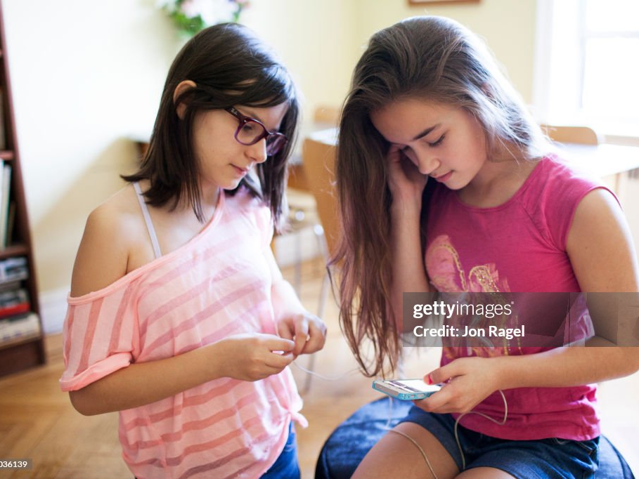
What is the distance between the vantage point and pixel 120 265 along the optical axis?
3.11 feet

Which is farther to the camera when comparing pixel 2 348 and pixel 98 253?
pixel 2 348

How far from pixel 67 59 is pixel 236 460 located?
2.07 meters

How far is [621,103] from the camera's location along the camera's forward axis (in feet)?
9.22

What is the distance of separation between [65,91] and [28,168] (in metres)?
0.35

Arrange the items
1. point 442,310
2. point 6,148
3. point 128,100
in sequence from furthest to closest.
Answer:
point 128,100 > point 6,148 > point 442,310

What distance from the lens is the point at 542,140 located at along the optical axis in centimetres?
105

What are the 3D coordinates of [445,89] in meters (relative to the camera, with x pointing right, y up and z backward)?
(0.20, 0.23, -0.97)

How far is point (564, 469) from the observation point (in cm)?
97

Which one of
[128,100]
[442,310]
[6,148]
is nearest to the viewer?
[442,310]

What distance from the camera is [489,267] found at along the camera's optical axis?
1060 millimetres

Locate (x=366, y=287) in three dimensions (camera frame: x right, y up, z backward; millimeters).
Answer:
(90, -92, -1188)

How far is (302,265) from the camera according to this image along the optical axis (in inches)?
134

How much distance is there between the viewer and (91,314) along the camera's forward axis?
940mm

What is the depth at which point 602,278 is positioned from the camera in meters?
0.92

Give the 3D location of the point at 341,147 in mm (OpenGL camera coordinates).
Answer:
(39, 163, -1103)

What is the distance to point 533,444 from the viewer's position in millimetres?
999

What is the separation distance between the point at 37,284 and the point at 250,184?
5.06 feet

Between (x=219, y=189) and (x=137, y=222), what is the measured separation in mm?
206

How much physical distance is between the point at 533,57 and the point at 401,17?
0.80 meters

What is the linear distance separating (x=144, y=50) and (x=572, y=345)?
2379 millimetres

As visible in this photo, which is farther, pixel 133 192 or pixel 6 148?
pixel 6 148
